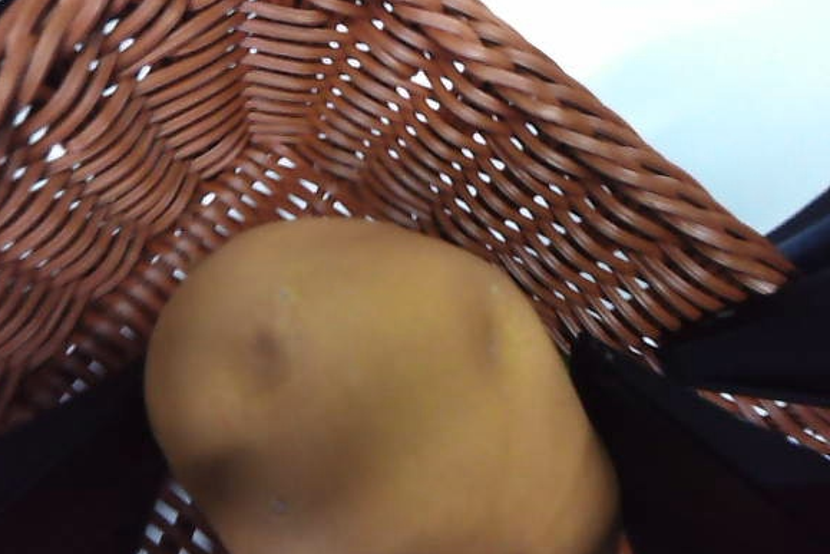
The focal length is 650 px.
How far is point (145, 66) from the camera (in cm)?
21.9
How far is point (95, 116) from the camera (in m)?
0.220
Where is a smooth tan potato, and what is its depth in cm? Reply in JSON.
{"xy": [377, 404], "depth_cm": 8.0}
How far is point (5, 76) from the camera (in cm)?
17.7
